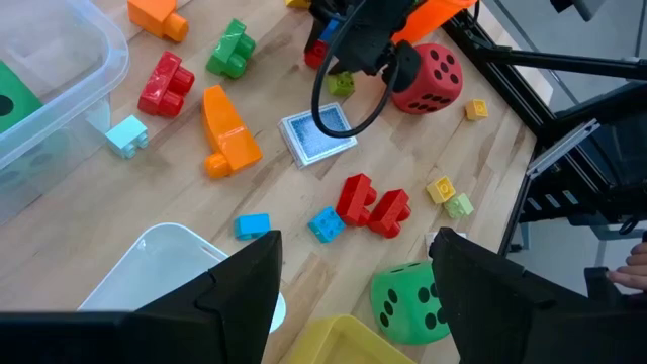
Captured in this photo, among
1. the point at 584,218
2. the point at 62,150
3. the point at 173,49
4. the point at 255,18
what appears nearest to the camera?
the point at 62,150

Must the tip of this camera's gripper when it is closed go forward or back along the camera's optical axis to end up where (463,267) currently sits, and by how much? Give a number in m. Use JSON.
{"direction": "back", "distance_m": 0.027}

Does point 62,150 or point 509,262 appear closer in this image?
point 509,262

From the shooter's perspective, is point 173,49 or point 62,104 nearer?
point 62,104

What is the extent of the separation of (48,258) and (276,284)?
30.3cm

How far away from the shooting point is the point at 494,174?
1.970 feet

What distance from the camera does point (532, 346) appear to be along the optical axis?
2.37 inches

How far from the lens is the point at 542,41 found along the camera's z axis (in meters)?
2.61

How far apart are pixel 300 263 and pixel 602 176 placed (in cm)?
75.2

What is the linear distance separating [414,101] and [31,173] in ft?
1.48

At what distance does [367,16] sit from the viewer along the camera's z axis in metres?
0.31

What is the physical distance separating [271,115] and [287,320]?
0.25m

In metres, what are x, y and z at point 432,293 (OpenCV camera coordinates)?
(0.120, 0.123, 0.370)

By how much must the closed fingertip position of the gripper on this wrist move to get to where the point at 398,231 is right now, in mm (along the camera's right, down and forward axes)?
(87, 42, 329)

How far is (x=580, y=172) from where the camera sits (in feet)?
2.33

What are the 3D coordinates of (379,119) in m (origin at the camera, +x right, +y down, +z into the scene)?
(0.082, -0.100, 0.504)

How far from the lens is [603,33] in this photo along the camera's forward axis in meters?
3.19

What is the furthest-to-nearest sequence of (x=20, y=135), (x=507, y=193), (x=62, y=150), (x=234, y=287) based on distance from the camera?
1. (x=507, y=193)
2. (x=62, y=150)
3. (x=20, y=135)
4. (x=234, y=287)

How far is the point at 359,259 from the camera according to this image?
1.406ft

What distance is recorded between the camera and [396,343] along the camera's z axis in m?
0.42

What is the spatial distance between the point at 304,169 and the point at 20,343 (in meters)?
0.39

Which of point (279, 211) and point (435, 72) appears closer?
point (279, 211)

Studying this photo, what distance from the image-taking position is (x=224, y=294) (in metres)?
0.06

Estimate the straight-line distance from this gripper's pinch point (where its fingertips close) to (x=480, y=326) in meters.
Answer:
0.04

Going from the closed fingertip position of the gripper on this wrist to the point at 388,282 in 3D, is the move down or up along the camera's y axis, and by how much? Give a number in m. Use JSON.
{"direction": "down", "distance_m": 0.095}

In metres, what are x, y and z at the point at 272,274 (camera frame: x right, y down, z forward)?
(-0.015, 0.025, 0.091)

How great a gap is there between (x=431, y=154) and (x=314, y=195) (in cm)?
22.9
